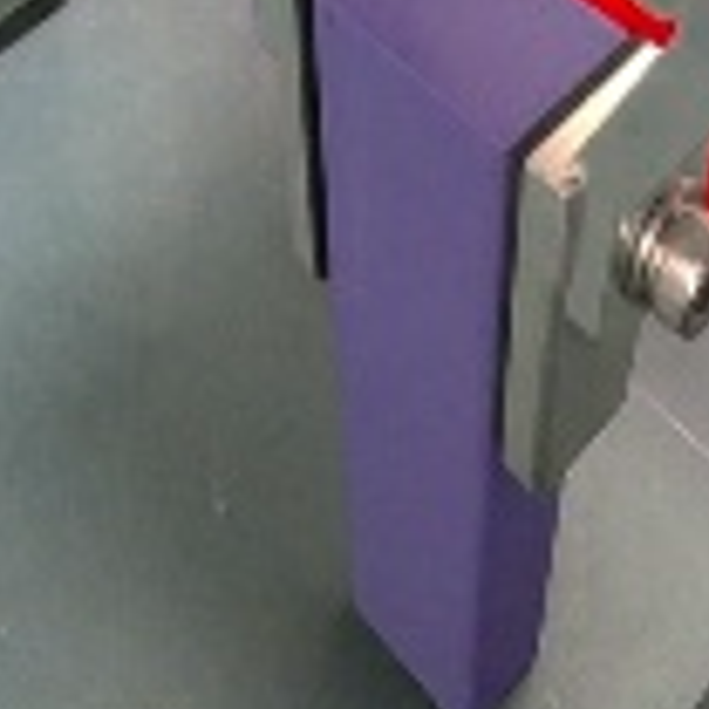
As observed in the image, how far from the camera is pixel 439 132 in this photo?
0.419ft

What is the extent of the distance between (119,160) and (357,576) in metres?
0.107

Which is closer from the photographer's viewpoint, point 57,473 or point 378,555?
point 378,555

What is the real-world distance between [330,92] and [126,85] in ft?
0.470

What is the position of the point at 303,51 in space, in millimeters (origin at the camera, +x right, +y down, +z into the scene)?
(-6, -29, 142)

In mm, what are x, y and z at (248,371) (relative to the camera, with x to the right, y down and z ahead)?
(-22, 3, 228)

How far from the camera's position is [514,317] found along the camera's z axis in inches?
5.31

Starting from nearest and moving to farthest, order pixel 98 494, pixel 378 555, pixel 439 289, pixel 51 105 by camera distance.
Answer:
pixel 439 289, pixel 378 555, pixel 98 494, pixel 51 105

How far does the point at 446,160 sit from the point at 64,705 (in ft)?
0.362

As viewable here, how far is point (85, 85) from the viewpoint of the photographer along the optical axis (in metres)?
0.273

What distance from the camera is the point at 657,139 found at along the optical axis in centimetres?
11.1

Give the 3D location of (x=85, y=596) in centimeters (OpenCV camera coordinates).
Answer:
(-5.1, 3.5, 20.2)

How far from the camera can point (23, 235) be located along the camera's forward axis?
24.8 cm

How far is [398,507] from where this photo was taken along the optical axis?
17.8cm

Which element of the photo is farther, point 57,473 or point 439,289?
point 57,473

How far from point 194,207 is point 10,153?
0.154 ft

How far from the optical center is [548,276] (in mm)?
125

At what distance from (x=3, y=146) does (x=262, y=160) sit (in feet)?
0.203

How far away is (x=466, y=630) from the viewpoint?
0.577ft

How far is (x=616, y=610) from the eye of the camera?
19.9 centimetres

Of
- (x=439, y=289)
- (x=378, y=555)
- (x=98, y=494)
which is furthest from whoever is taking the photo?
(x=98, y=494)

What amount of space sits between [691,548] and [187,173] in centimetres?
13.2
